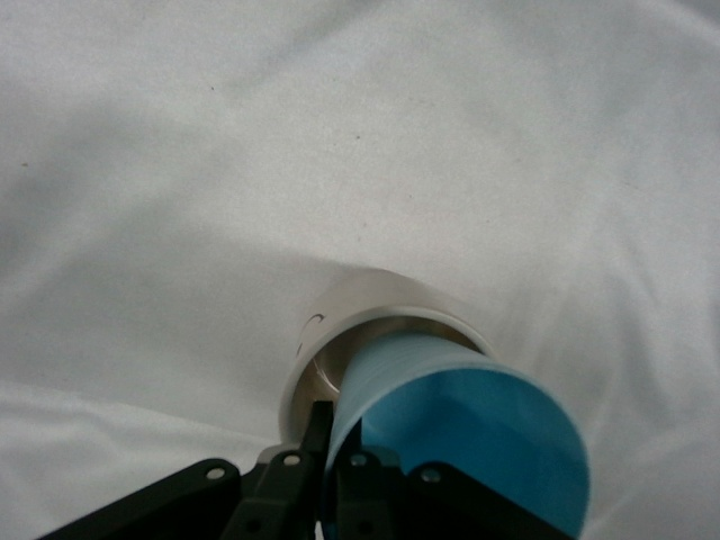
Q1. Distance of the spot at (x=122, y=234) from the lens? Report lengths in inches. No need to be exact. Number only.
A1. 9

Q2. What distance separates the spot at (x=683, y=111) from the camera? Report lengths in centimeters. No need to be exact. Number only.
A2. 24

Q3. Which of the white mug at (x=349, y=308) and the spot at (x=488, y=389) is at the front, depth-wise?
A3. spot at (x=488, y=389)

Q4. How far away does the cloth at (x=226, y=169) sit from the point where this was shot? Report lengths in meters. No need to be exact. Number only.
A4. 0.23

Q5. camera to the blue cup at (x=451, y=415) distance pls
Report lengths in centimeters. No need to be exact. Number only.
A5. 20

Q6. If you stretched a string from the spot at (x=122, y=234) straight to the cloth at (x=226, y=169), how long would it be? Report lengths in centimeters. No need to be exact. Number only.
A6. 7

